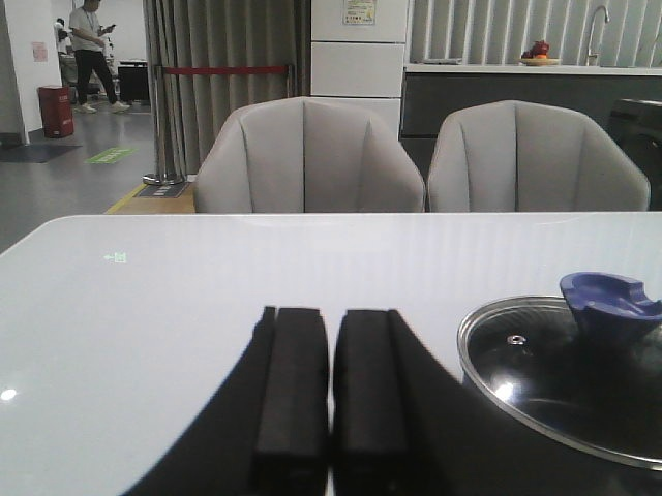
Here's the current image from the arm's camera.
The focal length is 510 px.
<question>Which object lies further away from the lens, point (251, 469) or point (208, 160)?
A. point (251, 469)
B. point (208, 160)</question>
<answer>B</answer>
<question>what depth is point (5, 345) at
A. 22.3 centimetres
B. 47.7 centimetres</question>
<answer>B</answer>
<question>Depth-wise, point (35, 241) or point (213, 429): which comes first?
A. point (35, 241)
B. point (213, 429)</question>
<answer>B</answer>
<question>Who is nearer to the camera, point (613, 162) or point (71, 365)?
A. point (71, 365)
B. point (613, 162)</question>
<answer>A</answer>
<question>Estimate the true distance between point (71, 365) and point (208, 160).
A. 38.5 centimetres
B. 65.1 centimetres</question>
<answer>B</answer>
